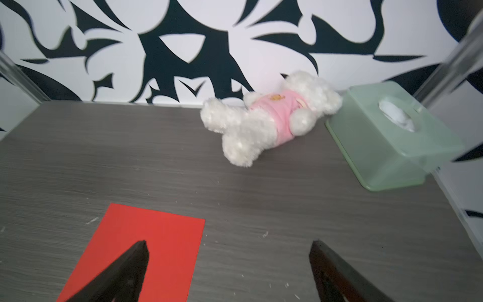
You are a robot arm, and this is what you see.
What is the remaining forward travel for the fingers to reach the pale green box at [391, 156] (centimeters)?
Around 18.8 centimeters forward.
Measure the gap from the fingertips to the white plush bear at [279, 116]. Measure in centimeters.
Distance is 28.0 centimeters.
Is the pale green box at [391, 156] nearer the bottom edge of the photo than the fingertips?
No.
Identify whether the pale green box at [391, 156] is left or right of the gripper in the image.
Right, no doubt.
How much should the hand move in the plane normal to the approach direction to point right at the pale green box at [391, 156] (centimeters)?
It's 26.3 centimeters right and 4.3 centimeters down in the gripper's frame.
